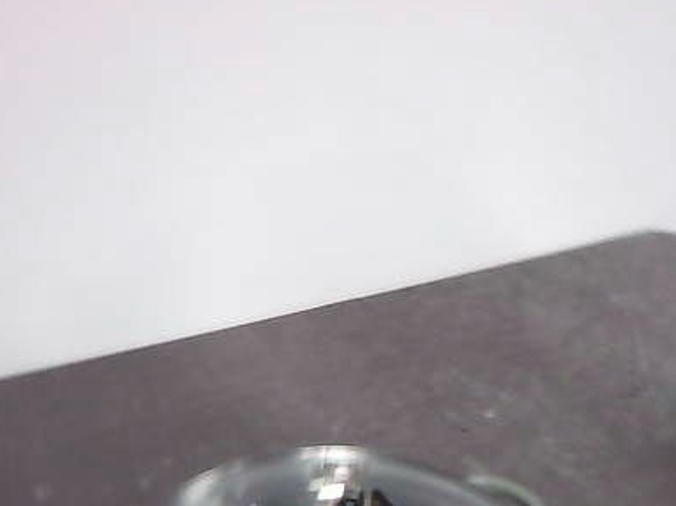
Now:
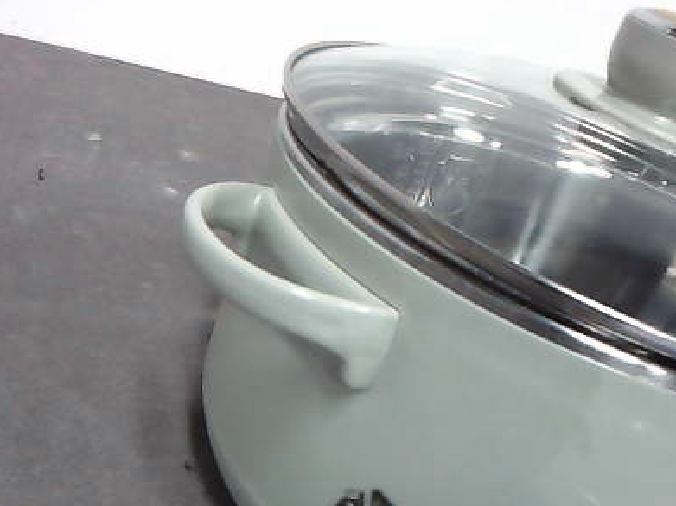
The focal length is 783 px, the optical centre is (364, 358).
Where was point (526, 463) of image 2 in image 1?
out of view
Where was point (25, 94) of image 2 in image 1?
out of view
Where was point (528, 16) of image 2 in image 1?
[282, 217]
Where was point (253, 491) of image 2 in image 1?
out of view
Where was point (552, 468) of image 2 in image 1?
out of view
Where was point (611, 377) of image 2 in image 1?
out of view
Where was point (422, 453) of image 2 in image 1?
out of view
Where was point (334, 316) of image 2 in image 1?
out of view
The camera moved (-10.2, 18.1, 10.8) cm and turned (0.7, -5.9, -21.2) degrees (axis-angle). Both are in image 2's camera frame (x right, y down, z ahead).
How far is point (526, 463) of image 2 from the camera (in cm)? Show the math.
In image 1: out of view, so can't triangulate
Depth by eye: about 21.2 cm
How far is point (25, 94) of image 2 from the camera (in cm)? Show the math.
In image 1: out of view, so can't triangulate
Depth by eye: about 56.5 cm
